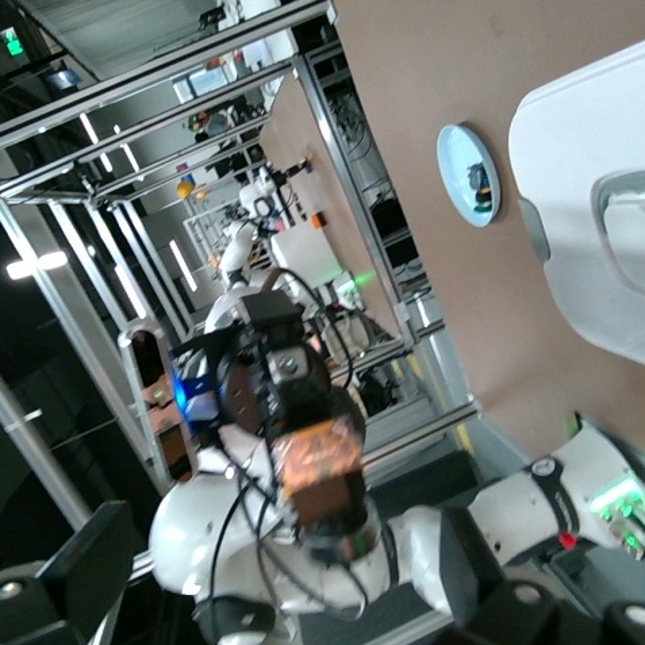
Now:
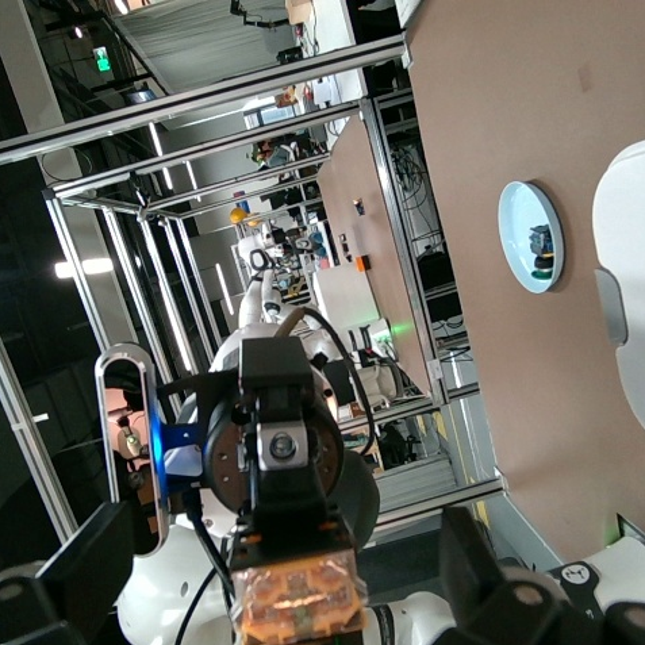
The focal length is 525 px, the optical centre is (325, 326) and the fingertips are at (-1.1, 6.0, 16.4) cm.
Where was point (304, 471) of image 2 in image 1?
[306, 379]
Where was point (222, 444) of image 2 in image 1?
[234, 383]
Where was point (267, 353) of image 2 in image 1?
[263, 302]
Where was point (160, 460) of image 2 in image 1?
[183, 408]
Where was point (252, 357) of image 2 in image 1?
[254, 306]
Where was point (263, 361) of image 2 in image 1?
[263, 308]
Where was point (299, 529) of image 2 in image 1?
[310, 416]
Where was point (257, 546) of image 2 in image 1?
[284, 427]
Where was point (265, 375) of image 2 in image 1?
[267, 317]
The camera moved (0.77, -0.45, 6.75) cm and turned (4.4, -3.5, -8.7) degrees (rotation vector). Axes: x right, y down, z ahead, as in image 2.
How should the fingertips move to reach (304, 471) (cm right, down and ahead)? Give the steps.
In image 1: (306, 379)
Lens distortion: small
Corrected for the turn = (306, 379) rotated by (-4.4, 3.5, 8.7) degrees = (327, 419)
Shift in y = 419 - 471 = -52 px
Pixels from centre = 419 - 326 = 93 px
Depth = (focal length · move down - pixels from centre · move ahead) / shift = (525 · (-0.45) - 93 · 6.75) / (-52) = (-236.25 - 627.75) / (-52) = -864 / (-52) = 16.6 cm
Right of the camera = (x - centre x) · depth / focal length = (304 - 325) · 16.6 / 525 = -0.7 cm
Down from the camera = (y - centre y) · depth / focal length = (471 - 326) · 16.6 / 525 = 4.6 cm
Offset = (right, down, depth) - fingertips = (-0.7, 4.6, 16.6) - (-1.1, 6.0, 16.4) = (0.4, -1.4, 0.2) cm
Is that point where the fingertips would close? maybe
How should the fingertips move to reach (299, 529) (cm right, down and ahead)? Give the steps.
In image 1: (310, 416)
Lens distortion: small
Corrected for the turn = (310, 416) rotated by (-4.4, 3.5, 8.7) degrees = (325, 457)
Shift in y = 457 - 529 = -72 px
Pixels from centre = 457 - 326 = 131 px
Depth = (focal length · move down - pixels from centre · move ahead) / shift = (525 · (-0.45) - 131 · 6.75) / (-72) = (-236.25 - 884.25) / (-72) = -1120.5 / (-72) = 15.6 cm
Right of the camera = (x - centre x) · depth / focal length = (299 - 325) · 15.6 / 525 = -0.8 cm
Down from the camera = (y - centre y) · depth / focal length = (529 - 326) · 15.6 / 525 = 6.0 cm
Offset = (right, down, depth) - fingertips = (-0.8, 6.0, 15.6) - (-1.1, 6.0, 16.4) = (0.3, 0.0, -0.8) cm
Is that point where the fingertips would close? yes
